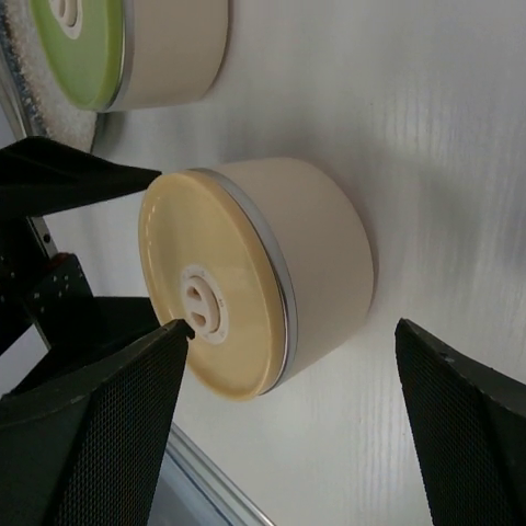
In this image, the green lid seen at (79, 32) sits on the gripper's left.
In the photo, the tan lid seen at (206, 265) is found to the left of the gripper.
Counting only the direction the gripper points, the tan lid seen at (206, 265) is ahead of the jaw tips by 51 mm.
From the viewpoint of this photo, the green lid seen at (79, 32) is 231 mm away.
